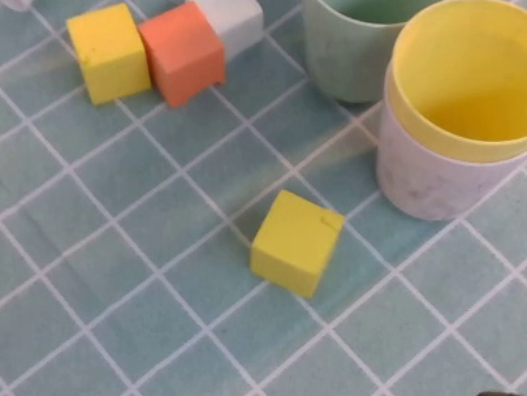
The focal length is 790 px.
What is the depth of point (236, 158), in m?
0.436
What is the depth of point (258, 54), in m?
0.463
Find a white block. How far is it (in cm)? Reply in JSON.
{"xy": [230, 7], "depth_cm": 44.0}
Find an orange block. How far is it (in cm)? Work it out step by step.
Location: (186, 55)
Endpoints: (163, 13), (201, 88)
Size in the image = sqrt((201 - 163)^2 + (88 - 13)^2) = 84 px
Real size ≈ 4.5 cm
Distance from the camera = focal length * real size / size in the image = 790 * 4.5 / 84 = 42.3 cm
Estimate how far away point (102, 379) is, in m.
0.390
